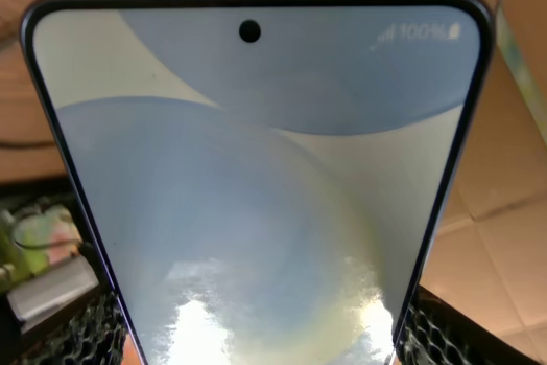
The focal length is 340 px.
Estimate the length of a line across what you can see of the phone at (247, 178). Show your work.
Real span ≈ 7.6 cm
Opposite edges: (72, 179), (451, 178)
Span in pixels = √((451 - 72)² + (179 - 178)²) = 379 px
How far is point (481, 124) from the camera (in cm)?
85.0
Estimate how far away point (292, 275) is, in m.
0.079
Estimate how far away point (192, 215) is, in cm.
7.1
